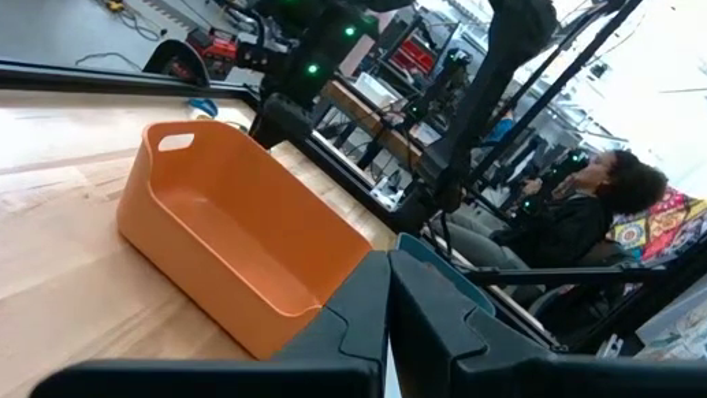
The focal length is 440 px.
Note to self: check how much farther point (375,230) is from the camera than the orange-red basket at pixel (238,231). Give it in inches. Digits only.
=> 11.3
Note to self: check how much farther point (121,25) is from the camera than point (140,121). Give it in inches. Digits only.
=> 118.8
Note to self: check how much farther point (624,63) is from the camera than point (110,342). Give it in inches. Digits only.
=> 148.7
